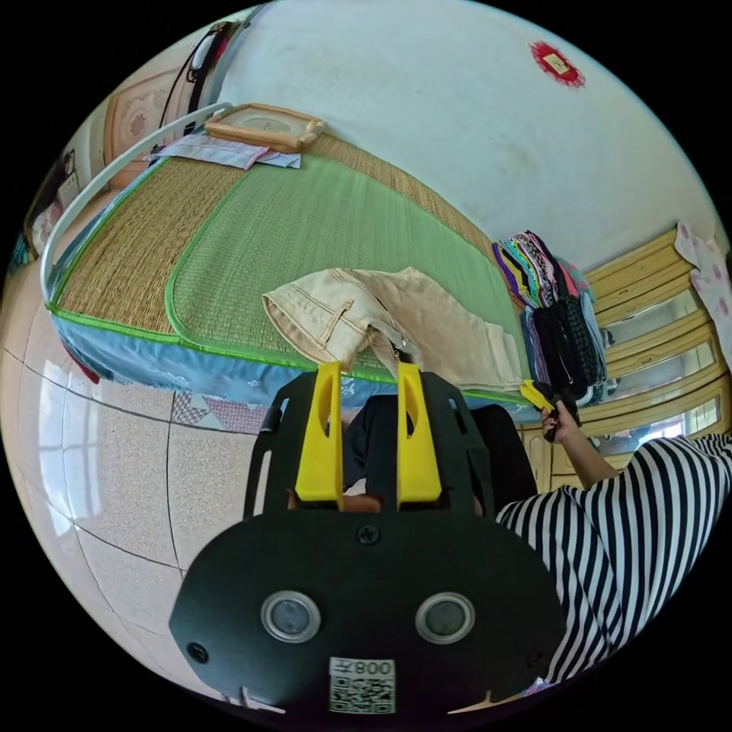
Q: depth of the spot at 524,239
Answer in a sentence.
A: Relative to the camera, the spot at 524,239 sits at a depth of 1018 mm.
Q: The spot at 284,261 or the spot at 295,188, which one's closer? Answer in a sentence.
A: From the camera's viewpoint, the closer of the spot at 295,188 and the spot at 284,261 is the spot at 284,261.
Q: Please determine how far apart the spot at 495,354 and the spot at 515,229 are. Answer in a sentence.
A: The distance of the spot at 495,354 from the spot at 515,229 is about 1109 mm.
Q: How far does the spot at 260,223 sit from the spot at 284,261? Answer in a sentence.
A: The Euclidean distance from the spot at 284,261 to the spot at 260,223 measures 142 mm.
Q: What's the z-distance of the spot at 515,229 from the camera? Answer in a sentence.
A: The camera sees the spot at 515,229 at a depth of 1107 mm.
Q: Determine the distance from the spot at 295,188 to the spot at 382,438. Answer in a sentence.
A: The 3D distance between the spot at 295,188 and the spot at 382,438 comes to 747 mm.
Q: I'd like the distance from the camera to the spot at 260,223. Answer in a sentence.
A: Measured from the camera, the spot at 260,223 is 412 mm away.
